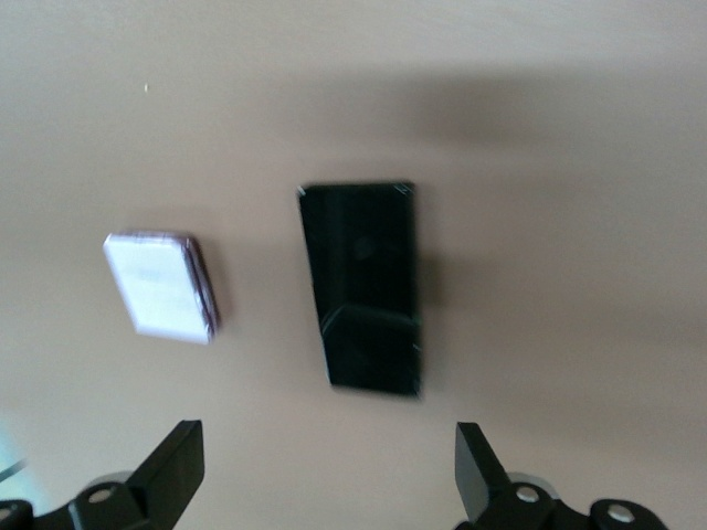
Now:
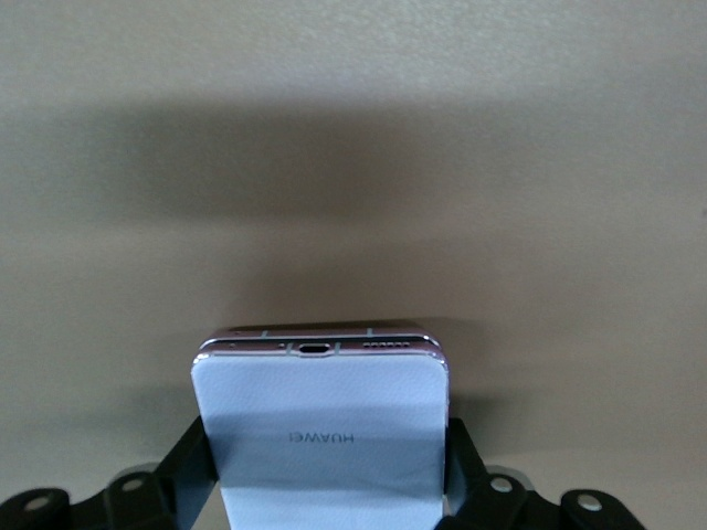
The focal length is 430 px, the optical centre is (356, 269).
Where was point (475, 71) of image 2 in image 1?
[190, 136]
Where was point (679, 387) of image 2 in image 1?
[303, 281]
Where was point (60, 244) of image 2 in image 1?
[72, 180]
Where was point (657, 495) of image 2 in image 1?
[311, 338]
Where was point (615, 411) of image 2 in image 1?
[280, 288]
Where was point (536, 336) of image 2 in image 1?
[237, 245]
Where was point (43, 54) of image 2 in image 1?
[62, 115]
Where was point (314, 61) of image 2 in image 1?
[139, 127]
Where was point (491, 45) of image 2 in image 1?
[193, 128]
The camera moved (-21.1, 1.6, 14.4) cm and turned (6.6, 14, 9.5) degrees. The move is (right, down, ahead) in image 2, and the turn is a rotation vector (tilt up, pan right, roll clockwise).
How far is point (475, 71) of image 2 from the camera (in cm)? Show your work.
In image 1: (190, 136)
Lens distortion: small
With the camera's turn undone = (190, 136) rotated by (-6.6, -14, -9.5) degrees = (42, 215)
Parallax in x = 42 - 475 = -433 px
Pixels from centre = 42 - 356 = -314 px
Depth = (focal length · move right - pixels from centre · move ahead) / parallax = (430 · (-21.1) - (-314) · 14.4) / (-433) = (-9073 - (-4521.6)) / (-433) = -4551.4 / (-433) = 10.5 cm
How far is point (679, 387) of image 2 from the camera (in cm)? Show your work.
In image 1: (303, 281)
Lens distortion: small
With the camera's turn undone = (303, 281) rotated by (-6.6, -14, -9.5) degrees = (197, 352)
Parallax in x = 197 - 679 = -482 px
Pixels from centre = 197 - 356 = -159 px
Depth = (focal length · move right - pixels from centre · move ahead) / parallax = (430 · (-21.1) - (-159) · 14.4) / (-482) = (-9073 - (-2289.6)) / (-482) = -6783.4 / (-482) = 14.1 cm
